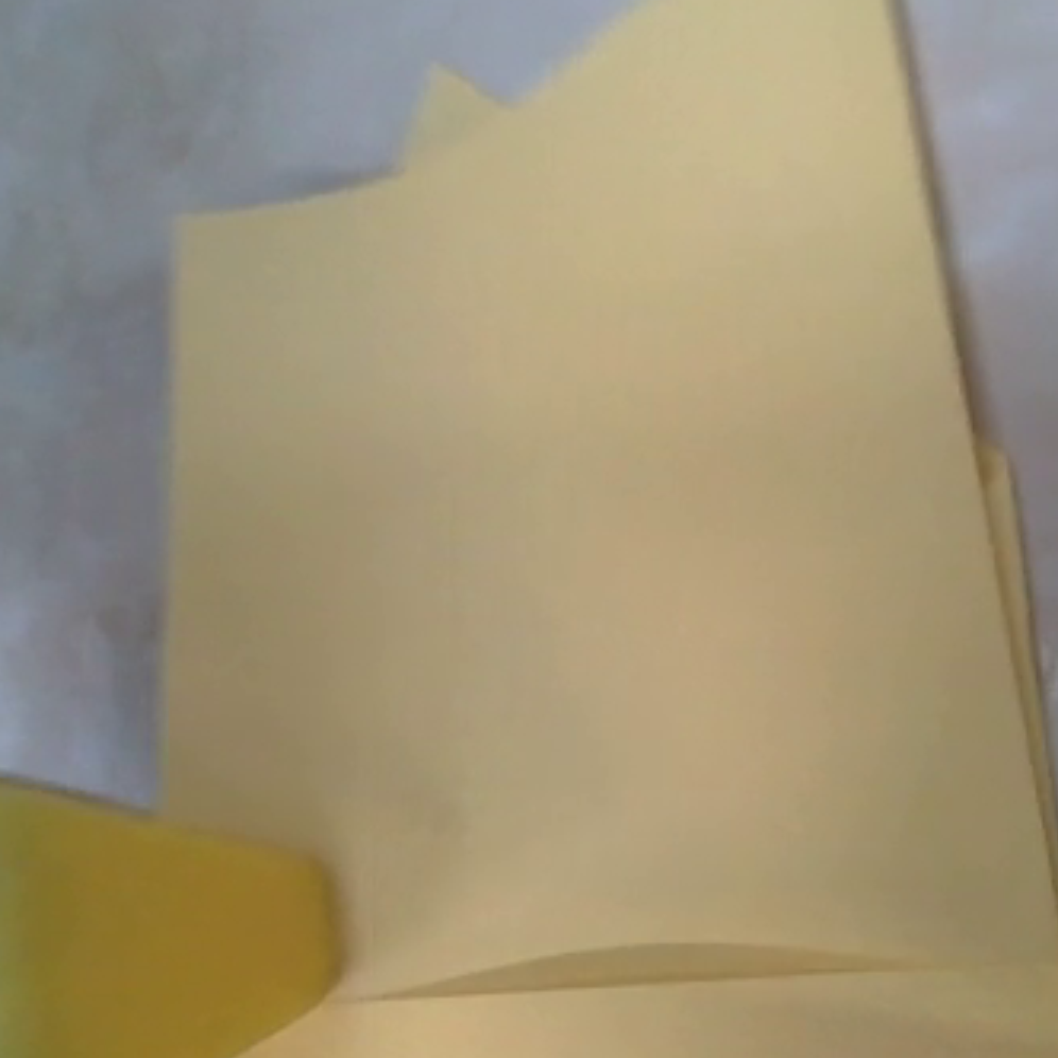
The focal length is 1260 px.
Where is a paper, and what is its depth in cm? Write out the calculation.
Position in the image: (584, 575)
Opposite edges: (477, 131), (633, 977)
Size in the image = sqrt((633 - 477)^2 + (977 - 131)^2) = 860 px
Actual size: about 10.1 cm
Depth = focal length * actual size / size in the image = 1260 * 10.1 / 860 = 14.8 cm
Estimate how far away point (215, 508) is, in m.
0.184
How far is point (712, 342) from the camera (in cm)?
12.9
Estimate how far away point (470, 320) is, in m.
0.151
